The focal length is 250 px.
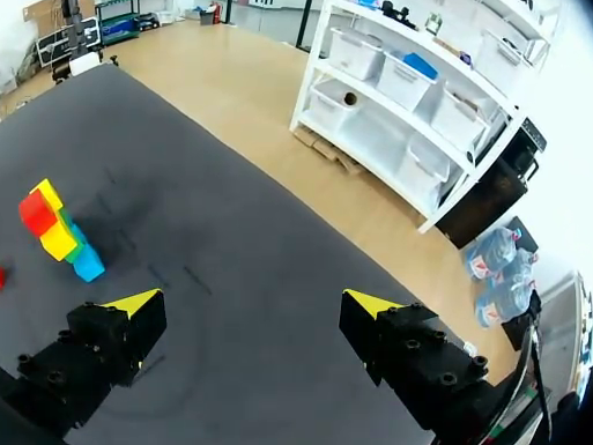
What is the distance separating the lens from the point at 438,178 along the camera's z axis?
1.175 meters

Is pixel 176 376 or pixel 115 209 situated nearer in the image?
pixel 176 376

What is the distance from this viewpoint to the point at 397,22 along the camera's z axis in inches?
31.52

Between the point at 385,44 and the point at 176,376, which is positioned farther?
the point at 385,44

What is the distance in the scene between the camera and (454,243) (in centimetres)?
139.8

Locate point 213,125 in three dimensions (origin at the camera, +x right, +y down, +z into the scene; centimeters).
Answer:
(-52.9, -63.2, 143.3)

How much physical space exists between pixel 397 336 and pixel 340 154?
151.2 centimetres

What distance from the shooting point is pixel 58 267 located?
0.197 m

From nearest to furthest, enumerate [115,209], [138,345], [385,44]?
[138,345], [115,209], [385,44]

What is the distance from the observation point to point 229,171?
1.150 feet

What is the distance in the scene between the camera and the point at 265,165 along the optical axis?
4.422ft

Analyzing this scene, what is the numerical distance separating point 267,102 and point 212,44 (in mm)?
1440

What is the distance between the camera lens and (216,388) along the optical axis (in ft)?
0.650

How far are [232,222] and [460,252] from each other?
1627 mm

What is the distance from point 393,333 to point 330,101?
4.640 ft

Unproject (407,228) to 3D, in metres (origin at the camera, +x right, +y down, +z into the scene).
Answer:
(0.667, 0.041, 1.360)

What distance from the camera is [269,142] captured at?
1463 mm

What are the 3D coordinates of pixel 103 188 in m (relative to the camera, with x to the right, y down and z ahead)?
(-0.282, -0.047, 0.276)

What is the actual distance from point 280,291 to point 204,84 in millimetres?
1972

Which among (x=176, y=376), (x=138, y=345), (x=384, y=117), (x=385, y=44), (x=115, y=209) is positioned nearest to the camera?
(x=138, y=345)

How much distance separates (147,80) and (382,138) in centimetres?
196.4

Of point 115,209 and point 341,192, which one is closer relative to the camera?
point 115,209

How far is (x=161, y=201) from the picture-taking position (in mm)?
294
